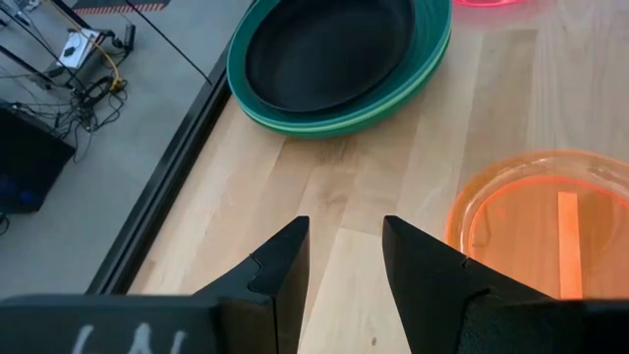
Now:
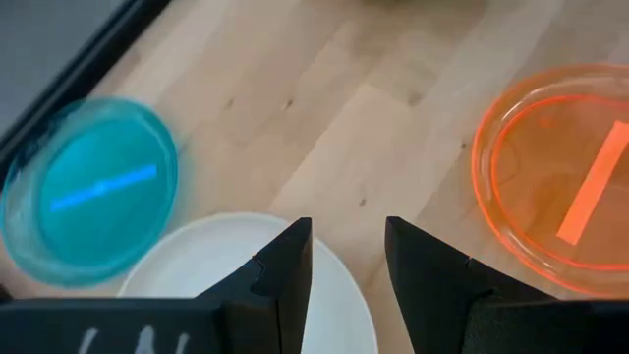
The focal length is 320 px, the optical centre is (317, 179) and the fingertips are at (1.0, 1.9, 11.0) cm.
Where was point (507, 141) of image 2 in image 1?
[476, 239]
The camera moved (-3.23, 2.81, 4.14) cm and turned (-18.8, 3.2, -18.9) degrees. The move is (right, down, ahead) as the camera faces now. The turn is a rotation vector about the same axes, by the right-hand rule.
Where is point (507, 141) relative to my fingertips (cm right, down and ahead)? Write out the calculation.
In image 1: (476, 239)
Lens distortion: small
Corrected for the turn = (476, 239) rotated by (18.8, -3.2, 18.9) degrees = (440, 178)
Disparity in x = 440 - 507 = -67 px
Pixels from centre = 440 - 317 = 123 px
Depth = (focal length * move right - pixels from centre * move ahead) / disparity = (320 * (-3.23) - 123 * 4.14) / (-67) = (-1033.6 - 509.22) / (-67) = -1542.82 / (-67) = 23.0 cm
Right of the camera ≈ 13.9 cm
Down from the camera ≈ -2.8 cm
Offset = (right, down, depth) - fingertips = (13.9, -2.8, 23.0) - (1.0, 1.9, 11.0) = (12.9, -4.7, 12.0) cm
Between the fingers? no
